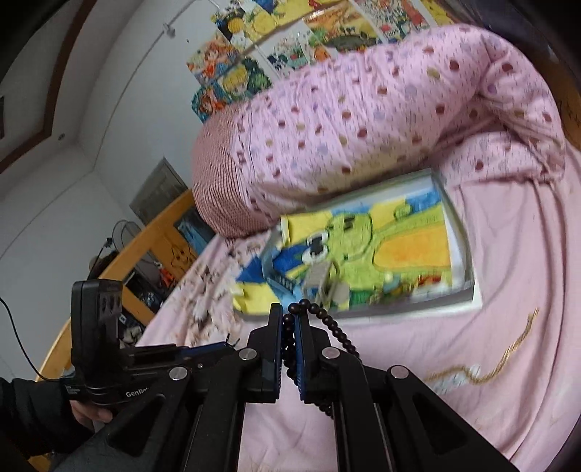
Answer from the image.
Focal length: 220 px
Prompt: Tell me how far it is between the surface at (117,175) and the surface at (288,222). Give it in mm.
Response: 2137 millimeters

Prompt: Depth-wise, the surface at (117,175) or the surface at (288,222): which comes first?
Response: the surface at (288,222)

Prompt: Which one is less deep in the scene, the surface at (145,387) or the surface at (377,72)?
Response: the surface at (145,387)

